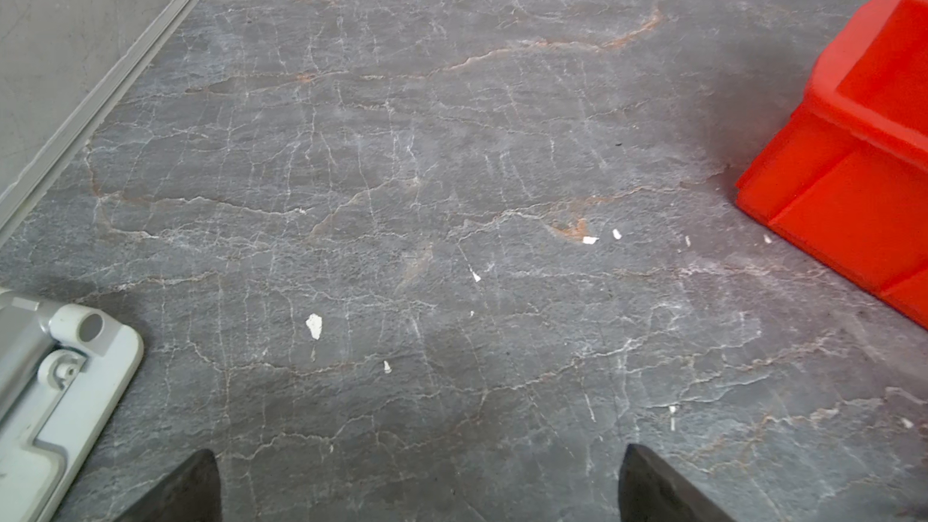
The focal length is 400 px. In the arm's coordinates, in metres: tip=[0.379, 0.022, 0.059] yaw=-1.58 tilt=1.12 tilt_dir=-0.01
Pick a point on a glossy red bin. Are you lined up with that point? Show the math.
Glossy red bin: pixel (870, 182)
Where the gripper would land if lowered vertically: (416, 508)
Gap right in the image ~ 0.176 m
Gap up in the image ~ 0.095 m
Image right, in the arm's axes = (cos(yaw), sin(yaw)) = (cos(-1.58), sin(-1.58)) = (-0.009, -1.000)
Image up, in the arm's axes = (-sin(yaw), cos(yaw)) = (1.000, -0.009)
Move = gap right * image right + gap up * image up = 0.176 * (-0.009, -1.000) + 0.095 * (1.000, -0.009) = (0.093, -0.177) m
Target = tip + move = (0.379, 0.022) + (0.093, -0.177) = (0.472, -0.155) m
Distance to move = sqrt(0.093**2 + (-0.177)**2) = 0.200 m
Lined up (within 0.02 m)? 0.200 >= 0.02, so no
